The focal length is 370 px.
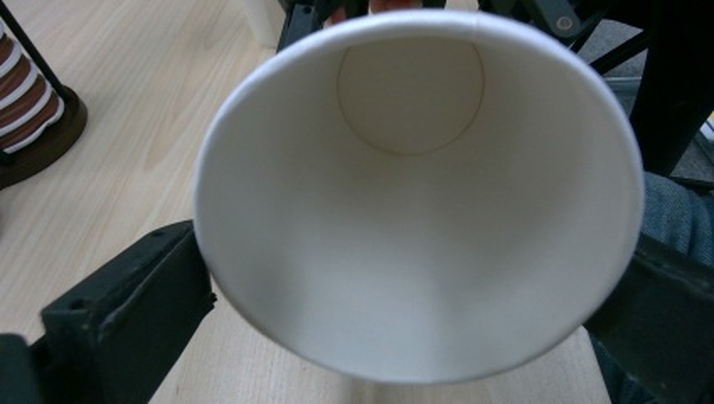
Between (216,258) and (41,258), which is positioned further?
(41,258)

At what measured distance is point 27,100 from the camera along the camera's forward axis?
0.241m

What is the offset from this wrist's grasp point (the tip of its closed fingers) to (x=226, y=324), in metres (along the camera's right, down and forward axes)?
(-0.075, 0.053, 0.069)

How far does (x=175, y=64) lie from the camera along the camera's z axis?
0.321 meters

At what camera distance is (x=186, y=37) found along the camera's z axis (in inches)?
13.62

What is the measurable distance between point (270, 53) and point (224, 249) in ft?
0.949

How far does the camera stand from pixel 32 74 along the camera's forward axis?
0.246 meters

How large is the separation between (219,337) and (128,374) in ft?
0.417

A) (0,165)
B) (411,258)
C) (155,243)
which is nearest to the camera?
(155,243)

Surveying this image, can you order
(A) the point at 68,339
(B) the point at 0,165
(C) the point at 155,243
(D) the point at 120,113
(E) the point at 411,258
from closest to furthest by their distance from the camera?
(A) the point at 68,339, (C) the point at 155,243, (E) the point at 411,258, (B) the point at 0,165, (D) the point at 120,113

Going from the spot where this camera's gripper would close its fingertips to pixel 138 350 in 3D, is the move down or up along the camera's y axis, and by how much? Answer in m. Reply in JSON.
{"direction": "down", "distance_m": 0.018}

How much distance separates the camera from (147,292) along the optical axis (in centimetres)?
6.4

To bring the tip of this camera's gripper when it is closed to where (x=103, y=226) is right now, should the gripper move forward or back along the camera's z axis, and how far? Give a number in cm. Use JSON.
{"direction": "forward", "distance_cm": 10.9}

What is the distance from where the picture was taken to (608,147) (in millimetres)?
59

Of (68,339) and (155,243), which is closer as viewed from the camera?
(68,339)

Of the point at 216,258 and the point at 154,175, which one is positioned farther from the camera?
the point at 154,175

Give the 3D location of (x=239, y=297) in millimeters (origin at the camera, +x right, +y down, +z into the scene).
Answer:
(-25, 20, 79)

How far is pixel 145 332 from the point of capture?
0.064 metres

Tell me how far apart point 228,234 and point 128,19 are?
0.414 m

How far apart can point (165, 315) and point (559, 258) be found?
0.264 feet

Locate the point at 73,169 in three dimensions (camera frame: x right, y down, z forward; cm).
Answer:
(-19.8, -2.3, 25.3)

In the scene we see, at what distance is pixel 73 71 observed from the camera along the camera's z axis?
325 mm

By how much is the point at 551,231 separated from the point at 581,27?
0.272ft

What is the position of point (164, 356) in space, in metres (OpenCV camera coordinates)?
(-0.037, 0.030, 0.070)

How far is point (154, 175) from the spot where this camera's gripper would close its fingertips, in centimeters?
19.7

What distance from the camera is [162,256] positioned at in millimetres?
71

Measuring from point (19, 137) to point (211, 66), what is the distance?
0.144 m
